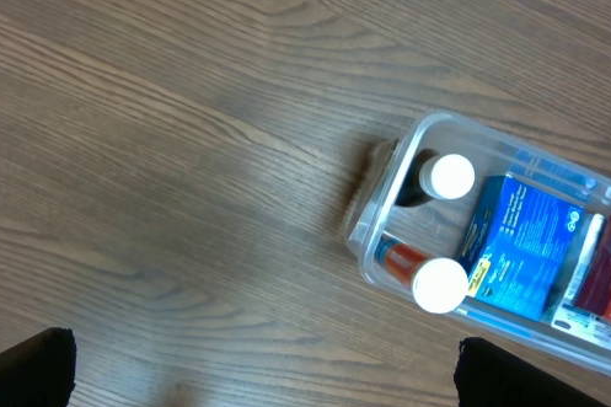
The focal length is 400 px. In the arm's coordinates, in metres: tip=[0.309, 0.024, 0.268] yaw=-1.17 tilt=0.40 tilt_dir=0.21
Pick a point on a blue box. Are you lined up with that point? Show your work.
Blue box: at (526, 221)
Spot straight below the gripper: (239, 225)
Error right in the picture ≈ 0.251 m
Error up in the picture ≈ 0.009 m
Picture right, in the arm's axes = (cos(yaw), sin(yaw)) = (cos(-1.17), sin(-1.17)) = (0.390, -0.921)
Picture up, in the arm's axes = (-sin(yaw), cos(yaw)) = (0.921, 0.390)
Move = error right · picture right + error up · picture up = 0.251 · (0.390, -0.921) + 0.009 · (0.921, 0.390) = (0.106, -0.228) m
Goal = tip + move = (0.309, 0.024) + (0.106, -0.228) = (0.415, -0.204) m
Distance to move = √(0.106² + (-0.228)²) = 0.251 m
Lined up (within 0.02 m)? 0.251 ≥ 0.02, so no
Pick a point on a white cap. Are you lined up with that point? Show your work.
White cap: at (448, 176)
Spot straight below the gripper: (239, 225)
Error right in the picture ≈ 0.132 m
Error up in the picture ≈ 0.046 m
Picture right, in the arm's axes = (cos(yaw), sin(yaw)) = (cos(-1.17), sin(-1.17)) = (0.390, -0.921)
Picture up, in the arm's axes = (-sin(yaw), cos(yaw)) = (0.921, 0.390)
Move = error right · picture right + error up · picture up = 0.132 · (0.390, -0.921) + 0.046 · (0.921, 0.390) = (0.094, -0.104) m
Goal = tip + move = (0.309, 0.024) + (0.094, -0.104) = (0.403, -0.080) m
Distance to move = √(0.094² + (-0.104)²) = 0.140 m
Lined up (within 0.02 m)? 0.140 ≥ 0.02, so no
